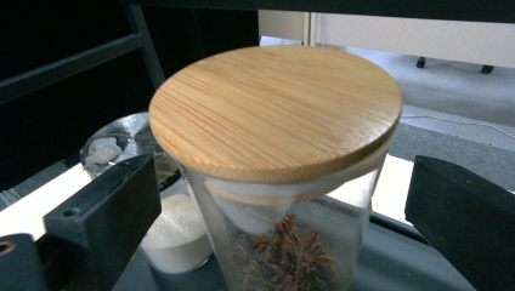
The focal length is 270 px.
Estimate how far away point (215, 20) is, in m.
0.98
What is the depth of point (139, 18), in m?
0.23
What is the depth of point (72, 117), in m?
1.04
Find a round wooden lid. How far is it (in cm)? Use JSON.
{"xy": [271, 114], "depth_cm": 6.4}
